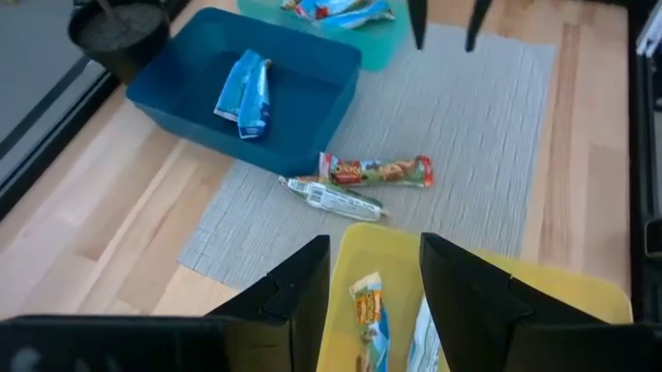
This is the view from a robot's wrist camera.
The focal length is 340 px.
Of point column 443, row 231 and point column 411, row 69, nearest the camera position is point column 443, row 231.
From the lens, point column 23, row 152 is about 442 millimeters away.
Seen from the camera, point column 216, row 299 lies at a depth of 365 millimeters.
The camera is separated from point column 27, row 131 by 1649 millimeters.
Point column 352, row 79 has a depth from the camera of 418 millimeters.
